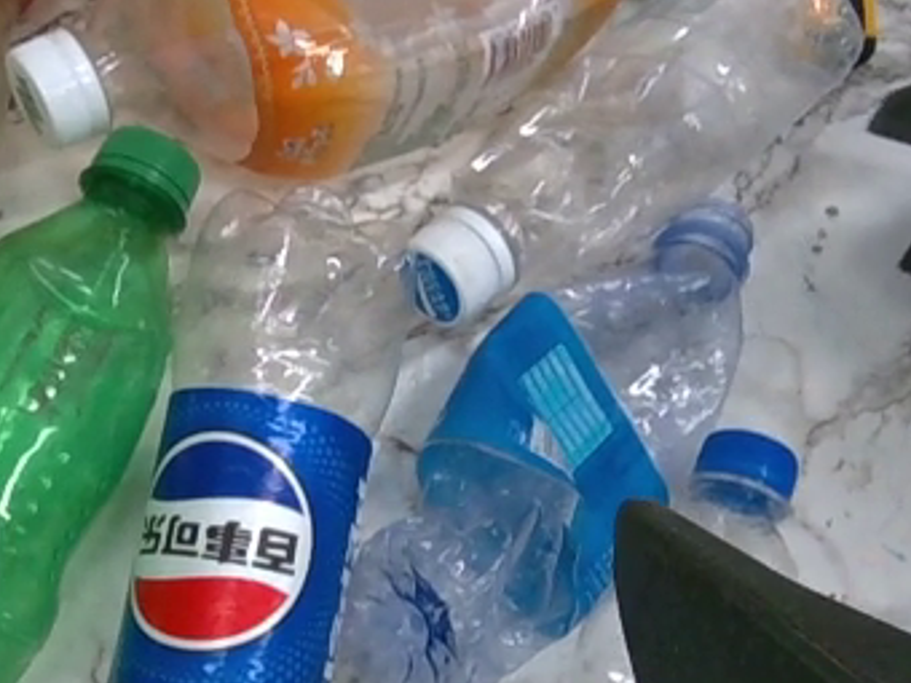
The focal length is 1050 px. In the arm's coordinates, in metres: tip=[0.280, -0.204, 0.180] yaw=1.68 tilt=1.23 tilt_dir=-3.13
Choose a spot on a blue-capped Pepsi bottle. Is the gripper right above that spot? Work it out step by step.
Blue-capped Pepsi bottle: at (293, 317)
Where the gripper would land: (189, 616)
Gap right in the picture ≈ 0.023 m
Gap up in the picture ≈ 0.077 m
Picture right, in the arm's axes = (cos(yaw), sin(yaw)) = (cos(1.68), sin(1.68)) = (-0.109, 0.994)
Picture up, in the arm's axes = (-sin(yaw), cos(yaw)) = (-0.994, -0.109)
Move = gap right × picture right + gap up × picture up = 0.023 × (-0.109, 0.994) + 0.077 × (-0.994, -0.109) = (-0.079, 0.014) m
Goal = tip + move = (0.280, -0.204) + (-0.079, 0.014) = (0.201, -0.190) m
Length of the move = √((-0.079)² + 0.014²) = 0.080 m
Lined up (within 0.02 m)? 0.080 ≥ 0.02, so no
